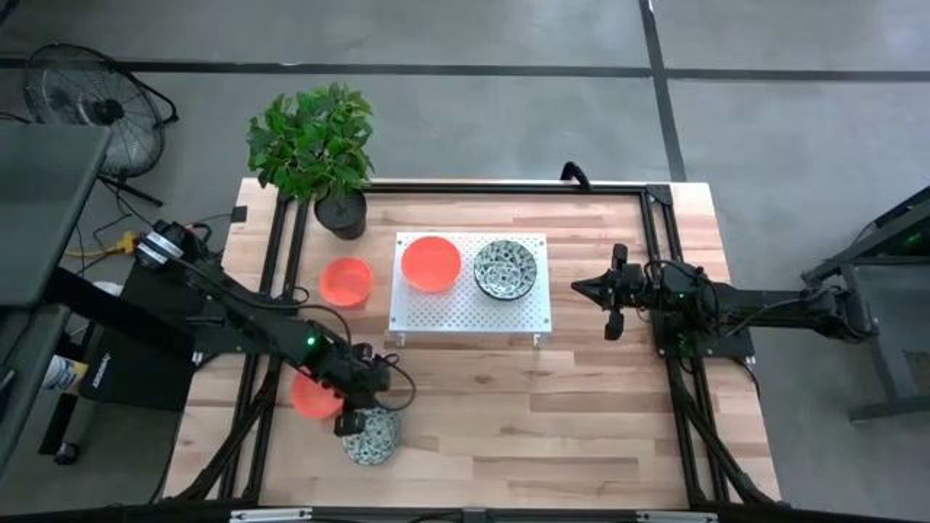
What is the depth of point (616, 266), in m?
0.928
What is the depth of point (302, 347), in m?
0.735
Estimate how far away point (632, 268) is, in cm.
83.8
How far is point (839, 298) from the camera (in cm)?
83.5
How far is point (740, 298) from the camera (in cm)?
84.2
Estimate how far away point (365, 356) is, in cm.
90.7
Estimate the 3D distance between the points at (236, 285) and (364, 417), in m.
0.325
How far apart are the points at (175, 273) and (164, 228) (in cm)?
7.0
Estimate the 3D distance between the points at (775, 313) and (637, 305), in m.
0.234
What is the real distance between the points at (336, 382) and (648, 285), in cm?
59.0
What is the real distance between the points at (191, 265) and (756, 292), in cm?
96.7
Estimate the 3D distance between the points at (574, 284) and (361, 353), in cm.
44.4
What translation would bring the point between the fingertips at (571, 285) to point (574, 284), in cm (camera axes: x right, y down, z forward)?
0.4, -0.3, -0.6
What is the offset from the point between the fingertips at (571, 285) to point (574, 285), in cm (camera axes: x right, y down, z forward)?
0.4, 0.0, -0.8
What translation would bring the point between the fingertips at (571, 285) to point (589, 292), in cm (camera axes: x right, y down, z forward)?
3.1, 1.3, -1.6
